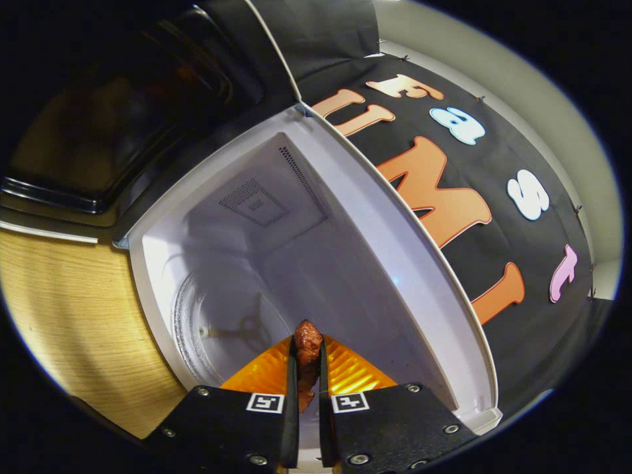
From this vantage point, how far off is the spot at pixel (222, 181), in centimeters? 15.8
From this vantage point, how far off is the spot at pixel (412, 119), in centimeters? 61.7
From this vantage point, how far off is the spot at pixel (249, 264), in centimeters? 31.9
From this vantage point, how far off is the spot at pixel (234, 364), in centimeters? 15.2
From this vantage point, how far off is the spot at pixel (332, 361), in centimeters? 9.7
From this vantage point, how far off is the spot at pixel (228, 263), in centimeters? 26.2
